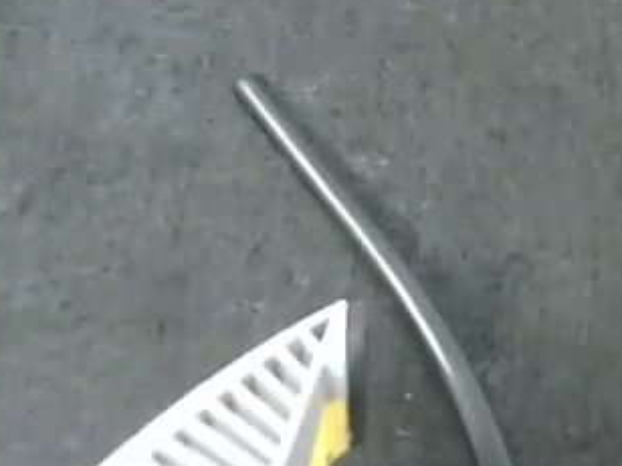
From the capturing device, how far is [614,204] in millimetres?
163

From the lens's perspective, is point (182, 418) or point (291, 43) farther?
point (291, 43)

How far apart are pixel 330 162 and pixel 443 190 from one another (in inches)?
0.83

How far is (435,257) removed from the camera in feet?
0.524

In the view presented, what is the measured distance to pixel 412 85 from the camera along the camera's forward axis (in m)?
0.169

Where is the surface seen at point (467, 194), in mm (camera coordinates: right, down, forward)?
(28, -7, 163)

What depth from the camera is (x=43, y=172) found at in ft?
0.540

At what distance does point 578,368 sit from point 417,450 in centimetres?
3.1

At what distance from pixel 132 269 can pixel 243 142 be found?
2.9 cm

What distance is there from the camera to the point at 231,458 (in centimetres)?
10.0

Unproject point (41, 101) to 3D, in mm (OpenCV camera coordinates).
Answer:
(-48, -23, 168)

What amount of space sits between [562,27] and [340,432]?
0.098 metres

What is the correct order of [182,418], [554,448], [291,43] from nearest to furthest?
[182,418], [554,448], [291,43]

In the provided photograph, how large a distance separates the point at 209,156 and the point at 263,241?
0.019m

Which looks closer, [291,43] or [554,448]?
[554,448]

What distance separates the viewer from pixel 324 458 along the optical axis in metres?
0.110

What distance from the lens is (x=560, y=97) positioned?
16.9 centimetres

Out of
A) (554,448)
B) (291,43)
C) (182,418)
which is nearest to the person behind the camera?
(182,418)

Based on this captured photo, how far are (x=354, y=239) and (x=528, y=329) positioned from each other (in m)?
0.034

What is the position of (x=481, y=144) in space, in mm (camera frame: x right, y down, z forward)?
(31, -16, 166)

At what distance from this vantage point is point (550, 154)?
0.165 meters

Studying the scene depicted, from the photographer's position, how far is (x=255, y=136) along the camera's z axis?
0.546ft
